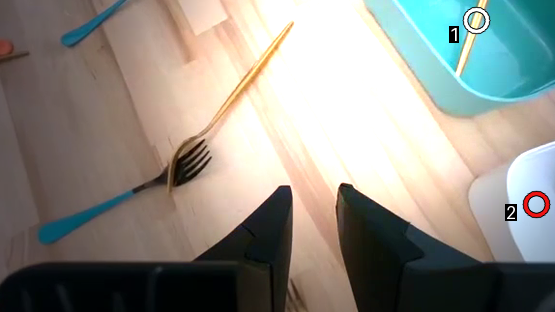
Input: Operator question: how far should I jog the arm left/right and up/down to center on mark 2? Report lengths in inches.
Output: Right by 7.7 inches, down by 3.2 inches
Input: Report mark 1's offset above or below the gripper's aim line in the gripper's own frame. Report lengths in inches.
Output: Up by 2.4 inches
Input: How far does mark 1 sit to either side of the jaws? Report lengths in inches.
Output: Right by 6.3 inches
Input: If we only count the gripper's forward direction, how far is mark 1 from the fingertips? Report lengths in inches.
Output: ~8.1 inches
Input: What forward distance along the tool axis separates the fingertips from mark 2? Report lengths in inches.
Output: ~5.0 inches
